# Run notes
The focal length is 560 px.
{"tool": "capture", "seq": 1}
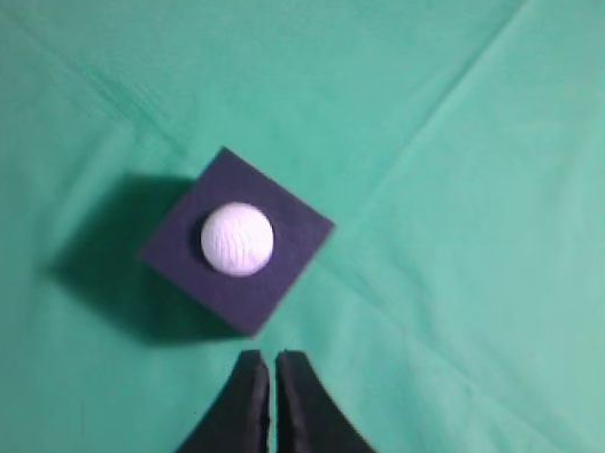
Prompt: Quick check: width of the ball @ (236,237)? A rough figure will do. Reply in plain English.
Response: 40mm wide.

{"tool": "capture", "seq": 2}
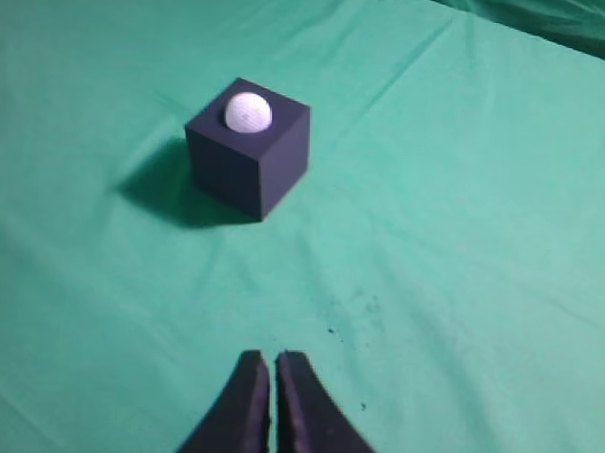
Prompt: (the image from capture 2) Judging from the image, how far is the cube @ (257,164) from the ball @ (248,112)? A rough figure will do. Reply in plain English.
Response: Close to 49mm.

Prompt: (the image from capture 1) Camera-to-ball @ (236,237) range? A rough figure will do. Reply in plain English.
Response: Depth: 307mm.

